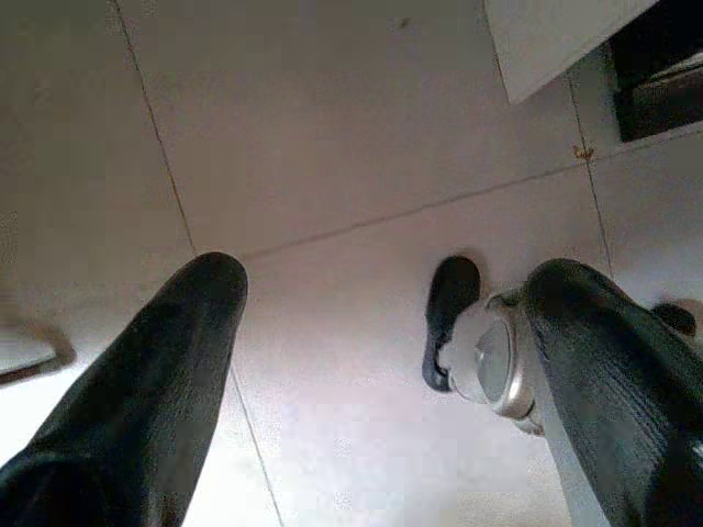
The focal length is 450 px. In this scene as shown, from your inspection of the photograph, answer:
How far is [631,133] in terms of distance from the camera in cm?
60.7

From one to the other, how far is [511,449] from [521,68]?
51.6cm

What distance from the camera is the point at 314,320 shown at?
0.620 m

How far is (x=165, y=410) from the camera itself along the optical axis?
61mm

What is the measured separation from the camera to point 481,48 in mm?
578

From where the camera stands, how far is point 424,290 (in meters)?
0.617

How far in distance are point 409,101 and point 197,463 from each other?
0.573m

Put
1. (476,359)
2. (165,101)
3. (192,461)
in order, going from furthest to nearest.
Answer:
(165,101), (476,359), (192,461)

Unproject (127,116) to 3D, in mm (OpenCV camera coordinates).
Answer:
(-297, -191, 583)

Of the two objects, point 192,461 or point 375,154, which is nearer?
point 192,461

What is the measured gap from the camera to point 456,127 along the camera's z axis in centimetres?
59.1

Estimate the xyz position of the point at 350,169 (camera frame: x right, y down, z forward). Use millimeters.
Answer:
(-5, -122, 591)

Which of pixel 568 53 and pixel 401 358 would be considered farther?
pixel 401 358

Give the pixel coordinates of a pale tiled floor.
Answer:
(331, 132)

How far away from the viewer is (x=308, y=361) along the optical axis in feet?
2.057

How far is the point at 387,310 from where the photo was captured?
61.7 cm

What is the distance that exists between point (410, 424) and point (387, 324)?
0.151 metres

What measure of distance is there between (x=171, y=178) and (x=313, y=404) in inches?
14.37
